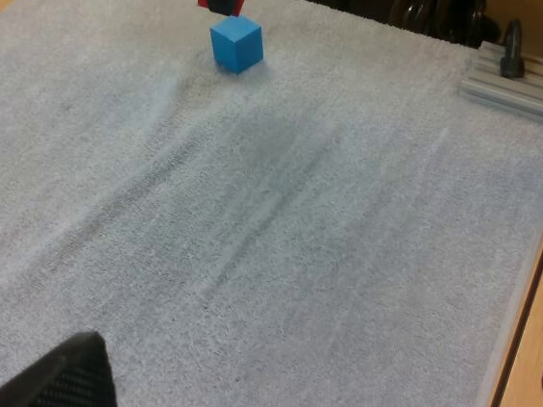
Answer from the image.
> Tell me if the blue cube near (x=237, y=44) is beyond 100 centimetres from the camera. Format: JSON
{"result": false}
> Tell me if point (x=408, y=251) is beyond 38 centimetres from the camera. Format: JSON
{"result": true}
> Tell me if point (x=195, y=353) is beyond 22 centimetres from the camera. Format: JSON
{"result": true}
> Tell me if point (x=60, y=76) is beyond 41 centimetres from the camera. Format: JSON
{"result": true}
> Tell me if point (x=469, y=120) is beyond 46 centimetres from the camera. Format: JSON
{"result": true}
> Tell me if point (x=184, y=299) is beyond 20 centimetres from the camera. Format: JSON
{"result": true}
